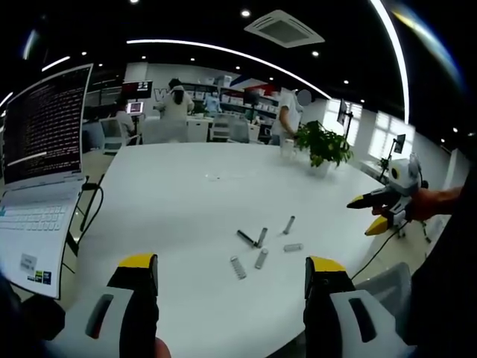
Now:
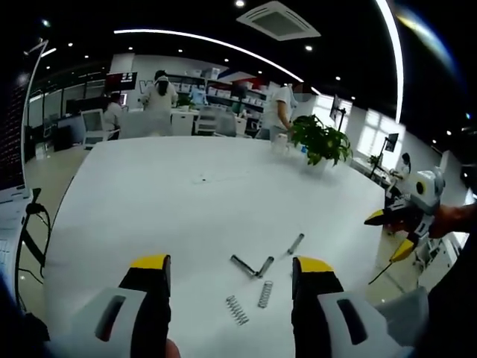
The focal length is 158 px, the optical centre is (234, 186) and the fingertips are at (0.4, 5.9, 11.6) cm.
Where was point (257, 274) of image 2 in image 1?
[256, 244]
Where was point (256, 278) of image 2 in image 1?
[256, 248]
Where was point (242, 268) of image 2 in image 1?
[245, 240]
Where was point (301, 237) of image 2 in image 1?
[293, 219]
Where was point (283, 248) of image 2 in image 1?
[279, 229]
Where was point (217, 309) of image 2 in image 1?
[223, 267]
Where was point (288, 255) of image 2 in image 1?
[284, 235]
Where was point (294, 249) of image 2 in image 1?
[288, 230]
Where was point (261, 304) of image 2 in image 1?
[257, 266]
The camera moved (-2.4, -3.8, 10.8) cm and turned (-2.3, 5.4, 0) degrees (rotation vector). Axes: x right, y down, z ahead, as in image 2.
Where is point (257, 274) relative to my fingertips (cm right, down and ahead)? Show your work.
Same point in image 1: (256, 244)
Lens distortion: too large to triangulate
Depth by eye ~ 25.6 cm
Right of the camera ~ 4.3 cm
Down from the camera ~ 16.2 cm
Offset = (right, down, depth) - fingertips = (4.3, 16.2, 25.6) - (0.4, 5.9, 11.6) = (3.9, 10.3, 14.0) cm
If I closed now, would that point be between the fingertips? no
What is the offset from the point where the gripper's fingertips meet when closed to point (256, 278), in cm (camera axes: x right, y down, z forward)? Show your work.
Same point in image 1: (256, 248)
Lens distortion: too large to triangulate
Depth by eye ~ 25.5 cm
Right of the camera ~ 4.2 cm
Down from the camera ~ 17.1 cm
Offset = (right, down, depth) - fingertips = (4.2, 17.1, 25.5) - (0.4, 5.9, 11.6) = (3.8, 11.2, 13.9) cm
If I closed now, would that point be between the fingertips? no
